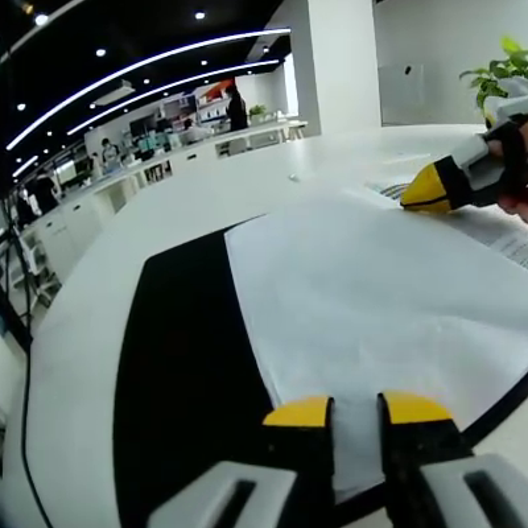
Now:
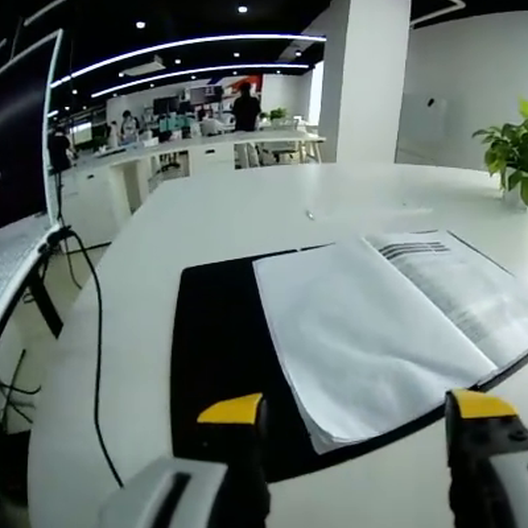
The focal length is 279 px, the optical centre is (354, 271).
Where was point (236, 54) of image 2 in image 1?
[204, 62]
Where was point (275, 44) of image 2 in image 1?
[240, 44]
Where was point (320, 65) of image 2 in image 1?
[289, 57]
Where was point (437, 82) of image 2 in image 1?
[411, 49]
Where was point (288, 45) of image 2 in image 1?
[254, 43]
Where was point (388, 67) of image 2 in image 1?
[358, 43]
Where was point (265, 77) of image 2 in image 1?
[238, 79]
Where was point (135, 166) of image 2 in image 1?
[121, 189]
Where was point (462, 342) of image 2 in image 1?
[522, 278]
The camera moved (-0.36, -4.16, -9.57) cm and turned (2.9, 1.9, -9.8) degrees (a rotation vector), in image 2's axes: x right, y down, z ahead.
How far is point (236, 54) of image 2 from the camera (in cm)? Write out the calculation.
Match in image 1: (204, 62)
Lens distortion: too large to triangulate
Depth: about 456.5 cm
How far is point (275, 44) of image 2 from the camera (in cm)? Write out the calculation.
Match in image 1: (240, 44)
Lens distortion: too large to triangulate
Depth: about 453.9 cm
